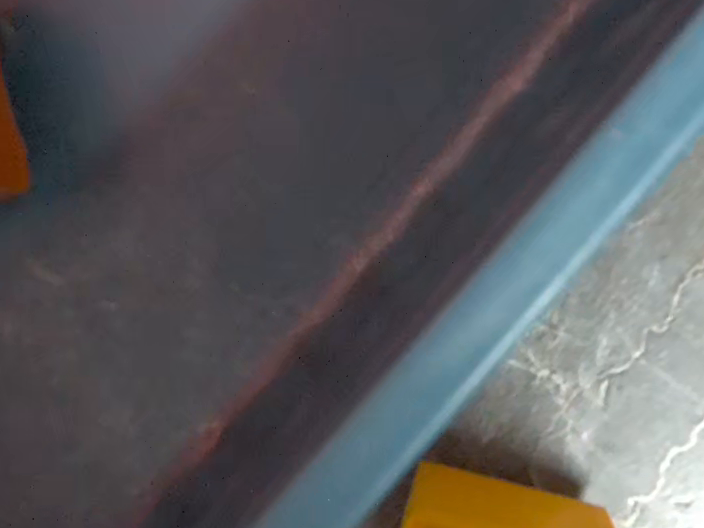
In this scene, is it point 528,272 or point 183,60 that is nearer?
point 528,272

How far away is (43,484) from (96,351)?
0.89 inches

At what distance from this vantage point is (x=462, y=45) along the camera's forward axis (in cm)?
10.6

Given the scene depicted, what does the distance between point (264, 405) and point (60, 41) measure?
0.209 feet

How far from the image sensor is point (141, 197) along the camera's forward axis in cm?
11.8

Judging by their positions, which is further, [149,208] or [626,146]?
[149,208]

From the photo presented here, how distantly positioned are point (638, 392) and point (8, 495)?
10.6 cm

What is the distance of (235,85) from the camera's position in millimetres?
114

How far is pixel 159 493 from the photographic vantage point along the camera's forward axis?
0.118 m

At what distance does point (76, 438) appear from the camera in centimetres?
12.2

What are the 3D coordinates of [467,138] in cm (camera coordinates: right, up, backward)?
(1.9, 1.9, -10.5)

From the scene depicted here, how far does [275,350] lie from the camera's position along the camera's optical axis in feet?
0.373

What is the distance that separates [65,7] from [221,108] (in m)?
0.029

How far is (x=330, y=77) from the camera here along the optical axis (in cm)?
11.1

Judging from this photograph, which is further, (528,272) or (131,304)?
(131,304)

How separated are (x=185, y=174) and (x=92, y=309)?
2.6cm

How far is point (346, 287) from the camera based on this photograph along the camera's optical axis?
0.362 feet

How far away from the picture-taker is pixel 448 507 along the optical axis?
95 mm

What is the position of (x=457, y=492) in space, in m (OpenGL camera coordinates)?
(0.016, -0.032, -0.100)

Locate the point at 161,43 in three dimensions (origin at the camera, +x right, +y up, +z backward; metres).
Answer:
(-0.029, 0.033, -0.117)

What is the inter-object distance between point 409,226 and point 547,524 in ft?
0.154
